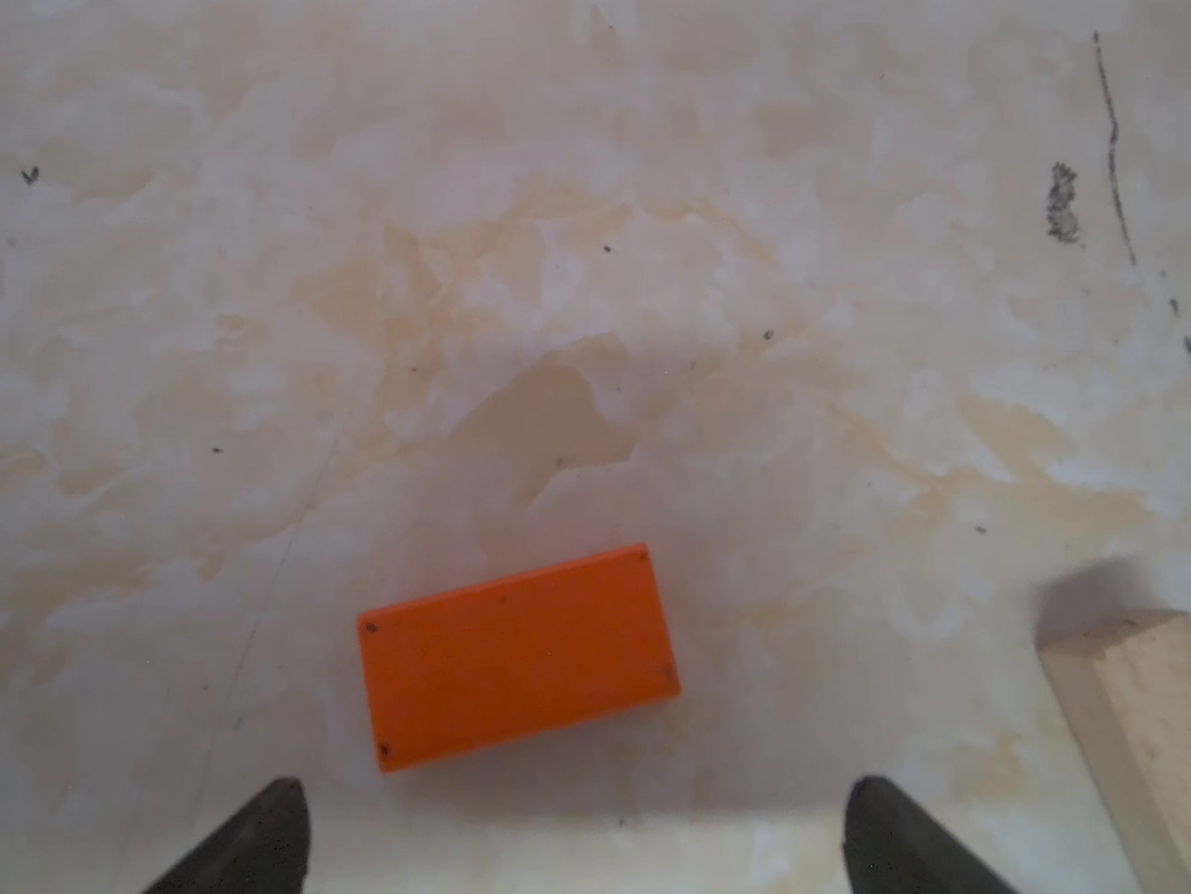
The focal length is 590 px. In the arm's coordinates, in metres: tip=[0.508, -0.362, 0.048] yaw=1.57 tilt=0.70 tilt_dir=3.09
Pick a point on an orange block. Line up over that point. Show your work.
Orange block: at (517, 656)
Spot straight below the gripper: (567, 768)
Offset right in the picture ≈ -0.011 m
Offset up in the picture ≈ 0.023 m
Picture right, in the arm's axes = (cos(yaw), sin(yaw)) = (cos(1.57), sin(1.57)) = (0.001, 1.000)
Picture up, in the arm's axes = (-sin(yaw), cos(yaw)) = (-1.000, 0.001)
Move = offset right · picture right + offset up · picture up = -0.011 · (0.001, 1.000) + 0.023 · (-1.000, 0.001) = (-0.023, -0.011) m
New position = tip + move = (0.508, -0.362) + (-0.023, -0.011) = (0.485, -0.373) m
Length of the move = √((-0.023)² + (-0.011)²) = 0.025 m
Lined up to begin with (within 0.02 m)? 0.025 ≥ 0.02, so no
